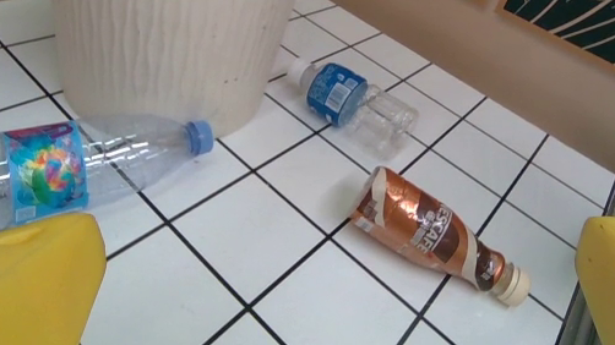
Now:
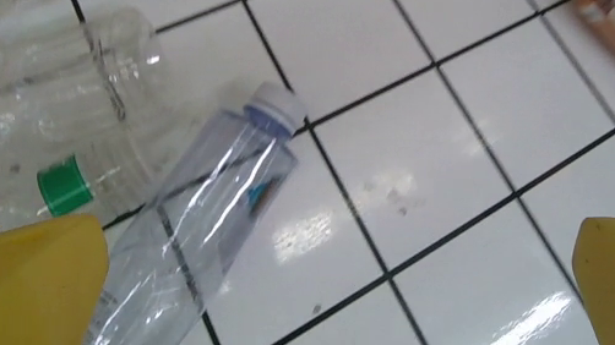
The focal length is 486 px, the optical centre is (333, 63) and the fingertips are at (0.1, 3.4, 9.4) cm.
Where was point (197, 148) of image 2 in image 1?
out of view
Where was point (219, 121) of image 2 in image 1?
out of view
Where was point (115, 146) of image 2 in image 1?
out of view
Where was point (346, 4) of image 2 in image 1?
[154, 274]
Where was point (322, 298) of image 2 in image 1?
out of view
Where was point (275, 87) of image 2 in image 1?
out of view
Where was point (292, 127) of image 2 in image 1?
out of view
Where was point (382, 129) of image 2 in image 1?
out of view
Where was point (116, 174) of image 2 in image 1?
out of view
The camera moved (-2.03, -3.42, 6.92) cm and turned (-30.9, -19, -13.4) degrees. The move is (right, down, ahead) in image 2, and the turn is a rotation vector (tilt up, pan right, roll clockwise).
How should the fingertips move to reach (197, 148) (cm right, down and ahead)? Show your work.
In image 1: out of view, so can't triangulate
Depth by eye ~ 28.2 cm
Right of the camera = (x - centre x) * depth / focal length = (197 - 333) * 28.2 / 486 = -7.9 cm
Down from the camera = (y - centre y) * depth / focal length = (148 - 63) * 28.2 / 486 = 4.9 cm
Offset = (right, down, depth) - fingertips = (-7.9, 4.9, 28.2) - (0.1, 3.4, 9.4) = (-8.0, 1.5, 18.8) cm
Between the fingers? no
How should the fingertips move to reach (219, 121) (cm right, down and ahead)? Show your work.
In image 1: out of view, so can't triangulate
Depth by eye ~ 27.9 cm
Right of the camera = (x - centre x) * depth / focal length = (219 - 333) * 27.9 / 486 = -6.5 cm
Down from the camera = (y - centre y) * depth / focal length = (121 - 63) * 27.9 / 486 = 3.3 cm
Offset = (right, down, depth) - fingertips = (-6.5, 3.3, 27.9) - (0.1, 3.4, 9.4) = (-6.6, -0.1, 18.5) cm
Between the fingers? no
